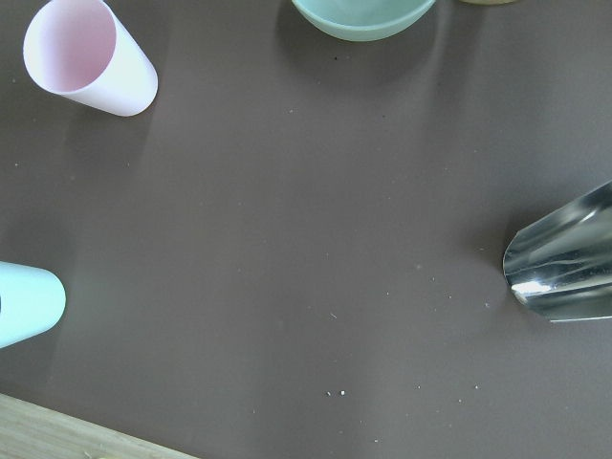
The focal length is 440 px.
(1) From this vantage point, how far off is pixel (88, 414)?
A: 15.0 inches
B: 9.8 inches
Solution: A
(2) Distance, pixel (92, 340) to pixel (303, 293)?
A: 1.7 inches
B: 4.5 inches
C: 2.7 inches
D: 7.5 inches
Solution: D
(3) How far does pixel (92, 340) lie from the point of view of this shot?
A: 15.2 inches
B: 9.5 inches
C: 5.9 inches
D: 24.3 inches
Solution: A
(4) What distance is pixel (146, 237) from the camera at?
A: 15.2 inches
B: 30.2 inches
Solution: A
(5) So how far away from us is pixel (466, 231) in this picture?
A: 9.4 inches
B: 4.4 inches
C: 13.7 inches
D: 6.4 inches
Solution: C
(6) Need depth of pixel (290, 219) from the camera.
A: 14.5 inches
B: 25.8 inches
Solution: A
